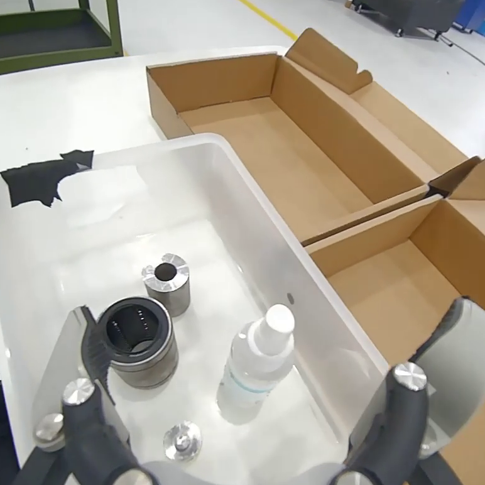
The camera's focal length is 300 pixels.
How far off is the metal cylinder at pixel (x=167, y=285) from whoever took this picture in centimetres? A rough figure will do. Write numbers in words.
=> Twenty-four centimetres
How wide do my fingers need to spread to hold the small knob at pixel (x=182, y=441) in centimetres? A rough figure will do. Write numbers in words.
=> Three centimetres
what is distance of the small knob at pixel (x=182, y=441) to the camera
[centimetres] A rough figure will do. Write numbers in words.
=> Twenty-three centimetres
